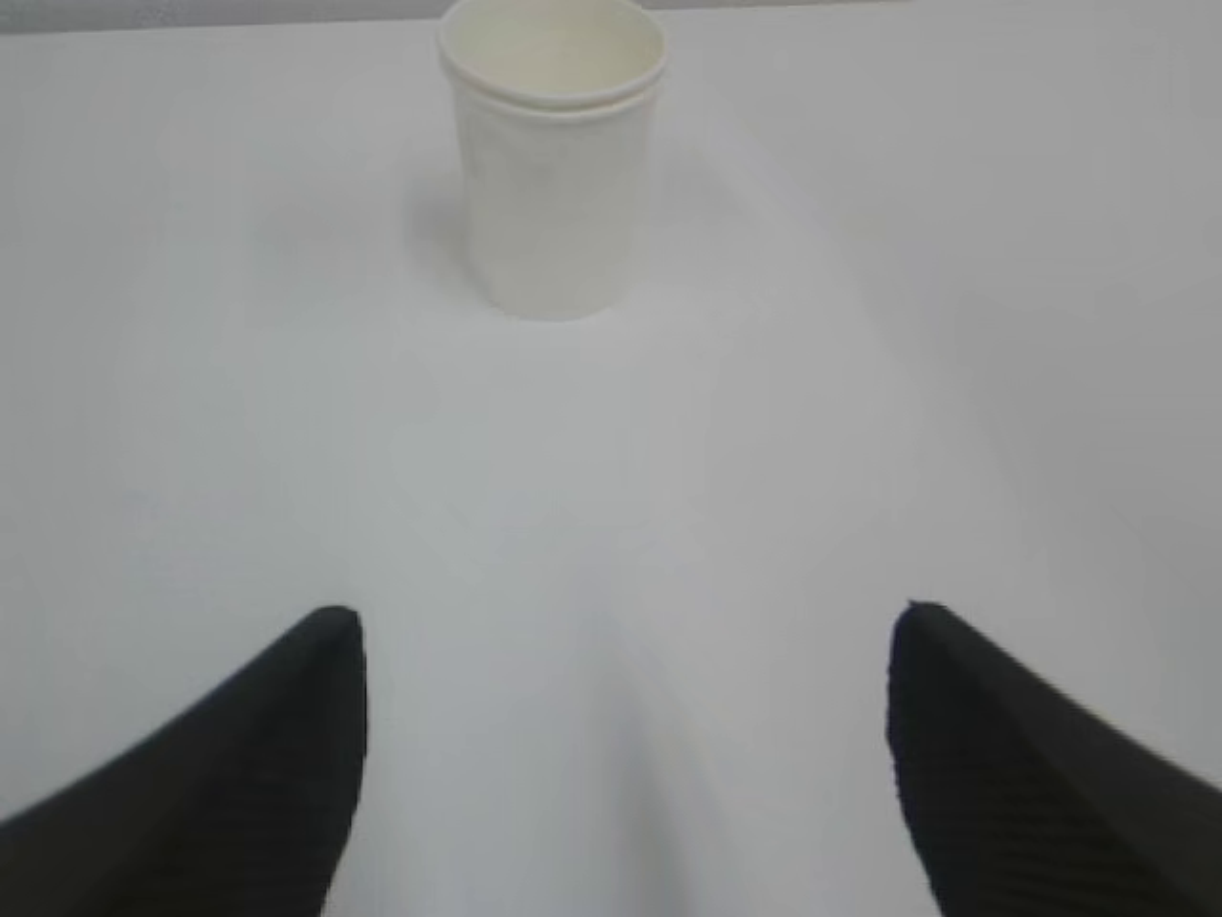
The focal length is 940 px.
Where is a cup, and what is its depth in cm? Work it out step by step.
Position in the image: (556, 155)
Edge pixels: (461, 159), (646, 159)
Size in pixels = 646 − 461 = 185 px
Actual size ≈ 5.5 cm
Depth = focal length × actual size ÷ size in pixels = 940 × 5.5 ÷ 185 = 27.9 cm
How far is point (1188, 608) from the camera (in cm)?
24.7
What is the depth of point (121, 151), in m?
0.370
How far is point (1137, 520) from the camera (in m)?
0.268
